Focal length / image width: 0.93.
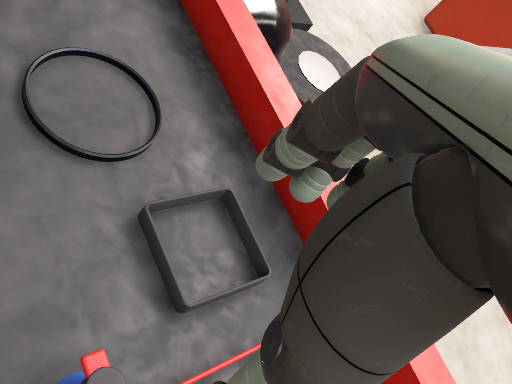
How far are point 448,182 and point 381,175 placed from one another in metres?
0.014

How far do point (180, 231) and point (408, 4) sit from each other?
3.683m

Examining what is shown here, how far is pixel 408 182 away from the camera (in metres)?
0.092

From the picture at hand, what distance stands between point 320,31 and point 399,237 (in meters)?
2.834

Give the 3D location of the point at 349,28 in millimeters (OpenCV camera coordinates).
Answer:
(581, -1015, 2957)

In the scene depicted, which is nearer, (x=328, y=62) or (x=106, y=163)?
(x=106, y=163)

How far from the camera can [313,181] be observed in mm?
243

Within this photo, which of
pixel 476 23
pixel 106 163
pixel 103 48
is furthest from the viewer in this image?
pixel 476 23

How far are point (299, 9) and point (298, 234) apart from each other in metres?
2.214

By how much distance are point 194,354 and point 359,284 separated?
0.453 metres

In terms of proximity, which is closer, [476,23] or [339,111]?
[339,111]

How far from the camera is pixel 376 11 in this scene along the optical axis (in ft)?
10.836

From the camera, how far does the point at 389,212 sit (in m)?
0.092

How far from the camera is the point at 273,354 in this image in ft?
0.386

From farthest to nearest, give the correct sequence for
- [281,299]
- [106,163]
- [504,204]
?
[281,299]
[106,163]
[504,204]

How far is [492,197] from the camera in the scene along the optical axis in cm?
7.7

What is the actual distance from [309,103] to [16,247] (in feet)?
1.268

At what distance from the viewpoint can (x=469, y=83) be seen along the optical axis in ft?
0.316

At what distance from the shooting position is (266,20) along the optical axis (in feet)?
4.172

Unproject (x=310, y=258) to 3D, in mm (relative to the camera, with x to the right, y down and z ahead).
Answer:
(12, 15, 106)

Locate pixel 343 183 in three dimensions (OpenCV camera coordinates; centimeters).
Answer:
(4.6, -0.4, 24.8)

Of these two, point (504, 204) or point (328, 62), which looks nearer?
point (504, 204)

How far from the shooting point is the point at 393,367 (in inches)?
4.12
